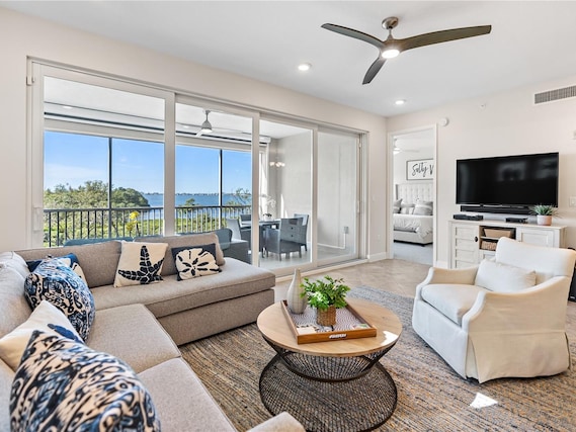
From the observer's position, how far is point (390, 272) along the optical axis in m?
4.96

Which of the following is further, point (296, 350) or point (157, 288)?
point (157, 288)

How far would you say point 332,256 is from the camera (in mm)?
5477

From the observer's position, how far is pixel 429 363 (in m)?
2.23

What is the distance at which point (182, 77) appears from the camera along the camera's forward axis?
3.53m

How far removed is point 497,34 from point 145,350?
388cm

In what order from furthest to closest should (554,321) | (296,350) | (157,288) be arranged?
(157,288), (554,321), (296,350)

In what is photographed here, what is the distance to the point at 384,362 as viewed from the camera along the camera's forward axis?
2.26 metres

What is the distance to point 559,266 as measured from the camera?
210 centimetres

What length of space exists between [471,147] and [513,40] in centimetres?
203

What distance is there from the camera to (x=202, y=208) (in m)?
3.91

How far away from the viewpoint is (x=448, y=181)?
5.05 meters

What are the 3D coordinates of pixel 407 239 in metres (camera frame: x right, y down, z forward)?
(3.11, 0.61, 7.86)

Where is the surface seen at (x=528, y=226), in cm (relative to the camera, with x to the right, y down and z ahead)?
(308, 13, 380)

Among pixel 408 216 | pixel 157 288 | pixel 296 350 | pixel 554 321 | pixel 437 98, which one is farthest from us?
pixel 408 216

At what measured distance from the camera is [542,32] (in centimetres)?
281

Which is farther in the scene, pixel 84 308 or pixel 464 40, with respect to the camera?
pixel 464 40

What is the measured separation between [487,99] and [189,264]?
15.9 feet

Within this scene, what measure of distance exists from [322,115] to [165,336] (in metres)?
4.08

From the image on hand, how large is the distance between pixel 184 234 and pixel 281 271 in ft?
5.12

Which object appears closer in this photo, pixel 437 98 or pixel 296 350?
pixel 296 350

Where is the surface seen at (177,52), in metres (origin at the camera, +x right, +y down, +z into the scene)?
(-1.19, -1.77, 3.37)

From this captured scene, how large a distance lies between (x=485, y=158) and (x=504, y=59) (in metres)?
1.52
